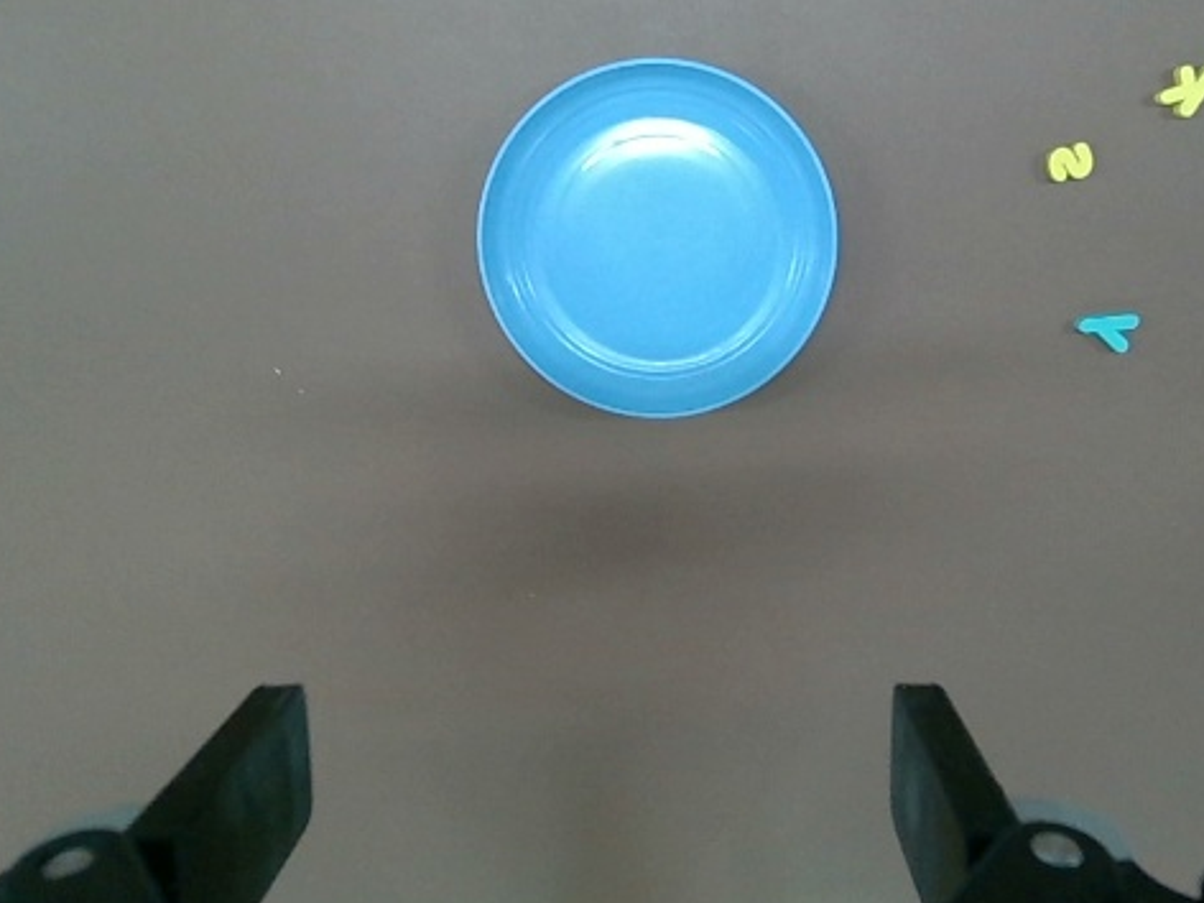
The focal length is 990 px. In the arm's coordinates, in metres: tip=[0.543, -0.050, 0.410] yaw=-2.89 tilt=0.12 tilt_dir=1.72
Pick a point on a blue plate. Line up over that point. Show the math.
Blue plate: pixel (659, 241)
Spot straight below the gripper: (656, 295)
Gap right in the image ≈ 0.003 m
Gap up in the image ≈ 0.031 m
Image right, in the arm's axes = (cos(yaw), sin(yaw)) = (cos(-2.89), sin(-2.89)) = (-0.969, -0.249)
Image up, in the arm's axes = (-sin(yaw), cos(yaw)) = (0.249, -0.969)
Move = gap right × image right + gap up × image up = 0.003 × (-0.969, -0.249) + 0.031 × (0.249, -0.969) = (0.005, -0.031) m
Target = tip + move = (0.543, -0.050) + (0.005, -0.031) = (0.548, -0.081) m
Length of the move = √(0.005² + (-0.031)²) = 0.031 m
Lined up already (within 0.02 m)? 0.031 ≥ 0.02, so no
